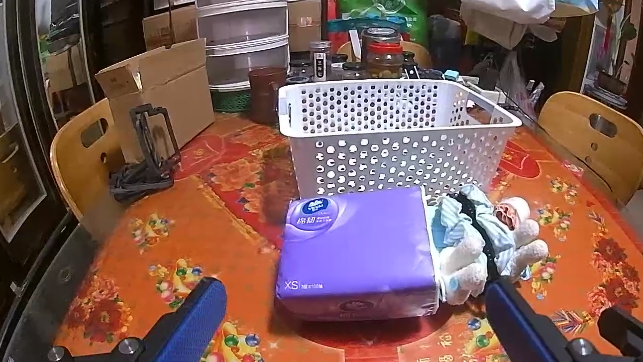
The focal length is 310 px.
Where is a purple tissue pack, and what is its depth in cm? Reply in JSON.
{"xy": [357, 254], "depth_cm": 22.4}
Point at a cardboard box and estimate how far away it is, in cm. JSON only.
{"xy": [168, 76], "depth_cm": 45.8}
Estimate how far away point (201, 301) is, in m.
0.090
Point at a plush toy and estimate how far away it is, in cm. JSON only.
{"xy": [506, 223], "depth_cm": 28.2}
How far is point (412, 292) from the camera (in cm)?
20.6
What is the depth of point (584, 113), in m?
0.713
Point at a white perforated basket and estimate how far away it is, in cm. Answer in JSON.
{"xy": [357, 135], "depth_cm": 32.1}
